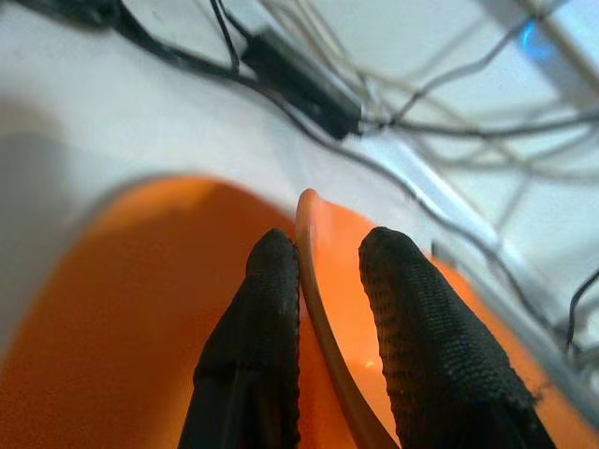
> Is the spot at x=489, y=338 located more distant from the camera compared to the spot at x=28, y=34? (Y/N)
N.
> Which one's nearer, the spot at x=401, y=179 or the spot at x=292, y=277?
I'd say the spot at x=292, y=277.
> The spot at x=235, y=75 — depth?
320mm.
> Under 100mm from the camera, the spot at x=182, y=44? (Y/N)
N.
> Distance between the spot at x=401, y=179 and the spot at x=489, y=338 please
I get 384mm.
